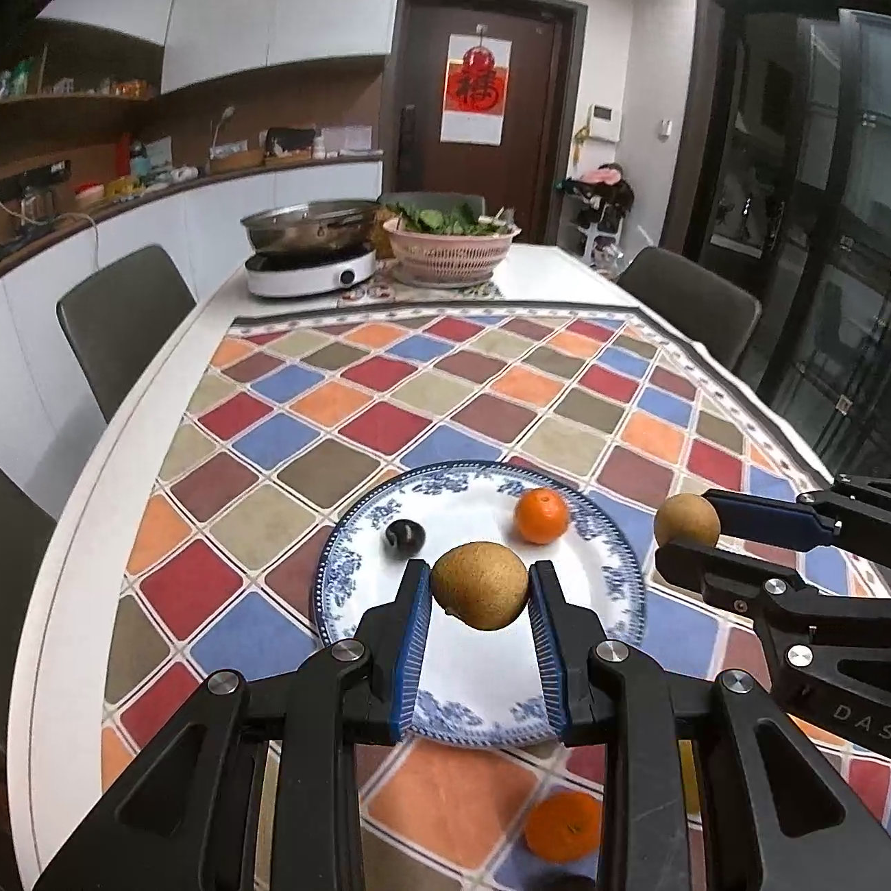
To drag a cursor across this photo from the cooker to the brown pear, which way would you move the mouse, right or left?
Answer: Right.
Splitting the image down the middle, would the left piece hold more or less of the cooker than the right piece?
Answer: More.
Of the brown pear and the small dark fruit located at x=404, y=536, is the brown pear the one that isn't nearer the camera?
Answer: No.
